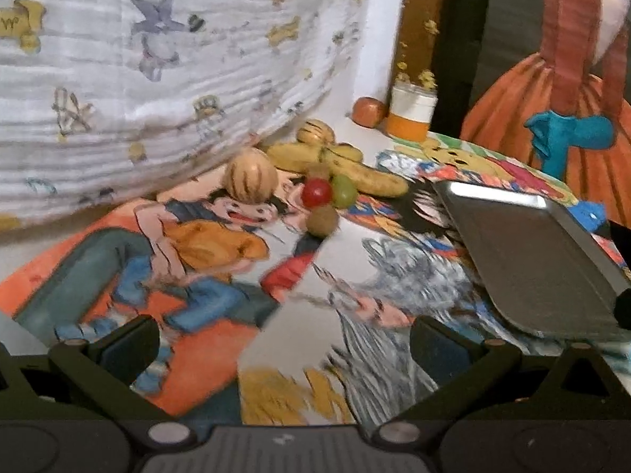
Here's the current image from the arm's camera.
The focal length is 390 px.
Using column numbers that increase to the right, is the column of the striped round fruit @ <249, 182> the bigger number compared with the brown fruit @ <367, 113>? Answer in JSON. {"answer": "no"}
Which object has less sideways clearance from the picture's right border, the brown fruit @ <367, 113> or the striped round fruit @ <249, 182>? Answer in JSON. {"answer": "the brown fruit"}
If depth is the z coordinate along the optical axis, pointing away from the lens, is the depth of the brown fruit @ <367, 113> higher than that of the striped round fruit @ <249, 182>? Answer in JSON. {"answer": "yes"}
